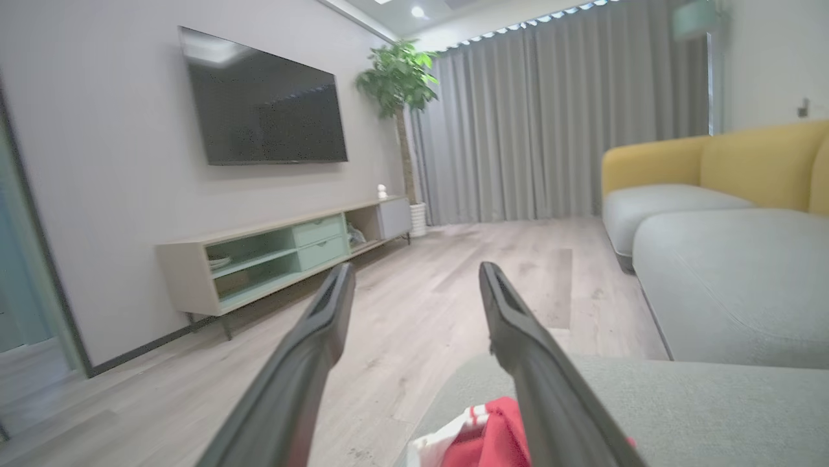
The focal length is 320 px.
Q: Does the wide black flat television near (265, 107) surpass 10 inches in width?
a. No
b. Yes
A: b.
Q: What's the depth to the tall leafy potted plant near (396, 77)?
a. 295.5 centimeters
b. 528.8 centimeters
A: a.
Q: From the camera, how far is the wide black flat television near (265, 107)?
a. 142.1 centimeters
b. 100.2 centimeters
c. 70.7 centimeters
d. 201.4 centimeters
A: d.
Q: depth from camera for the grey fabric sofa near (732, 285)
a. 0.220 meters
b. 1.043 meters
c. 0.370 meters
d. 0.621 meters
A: d.
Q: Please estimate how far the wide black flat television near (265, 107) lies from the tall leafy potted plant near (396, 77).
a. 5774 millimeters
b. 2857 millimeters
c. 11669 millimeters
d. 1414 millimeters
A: d.
